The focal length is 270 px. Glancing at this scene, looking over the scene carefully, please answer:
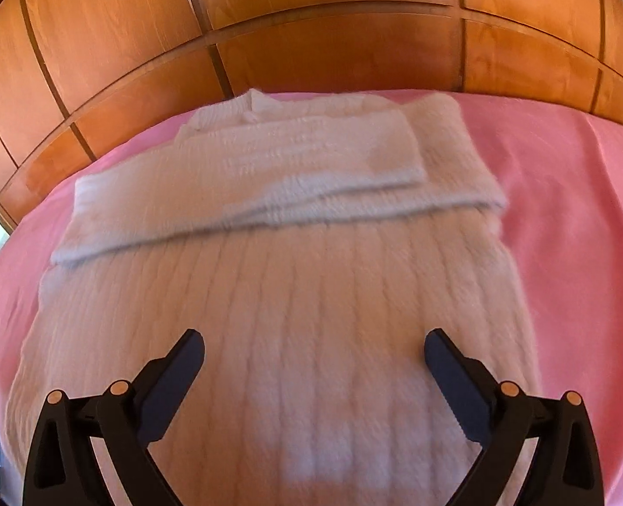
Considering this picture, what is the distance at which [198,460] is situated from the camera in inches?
3.77

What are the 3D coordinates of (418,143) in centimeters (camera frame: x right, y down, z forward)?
(8.3, -8.6, 18.7)

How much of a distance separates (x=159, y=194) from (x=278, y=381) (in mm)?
191

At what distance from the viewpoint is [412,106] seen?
216mm

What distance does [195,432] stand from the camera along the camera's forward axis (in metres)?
0.105

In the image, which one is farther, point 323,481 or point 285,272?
point 285,272

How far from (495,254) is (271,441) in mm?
155

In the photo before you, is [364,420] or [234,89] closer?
[364,420]

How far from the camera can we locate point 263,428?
101 millimetres

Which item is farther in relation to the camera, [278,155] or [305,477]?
[278,155]

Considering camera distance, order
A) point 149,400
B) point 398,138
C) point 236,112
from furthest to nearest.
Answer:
point 236,112, point 398,138, point 149,400

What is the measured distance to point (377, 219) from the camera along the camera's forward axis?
0.160 meters

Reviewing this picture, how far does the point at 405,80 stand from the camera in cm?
35.3

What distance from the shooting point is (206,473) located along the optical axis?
91 mm

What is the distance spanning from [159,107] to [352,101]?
1.212 ft

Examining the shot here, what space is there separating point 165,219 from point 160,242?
19 millimetres

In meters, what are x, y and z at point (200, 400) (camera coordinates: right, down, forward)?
(-0.056, 0.074, 0.114)

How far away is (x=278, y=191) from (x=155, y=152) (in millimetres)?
193

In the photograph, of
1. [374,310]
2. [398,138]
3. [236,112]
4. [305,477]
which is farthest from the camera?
[236,112]

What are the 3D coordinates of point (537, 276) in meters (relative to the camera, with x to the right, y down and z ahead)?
(0.142, 0.014, 0.125)

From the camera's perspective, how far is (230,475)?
0.090 meters

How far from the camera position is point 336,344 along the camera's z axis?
0.120m

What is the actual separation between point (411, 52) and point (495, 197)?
1.040 ft
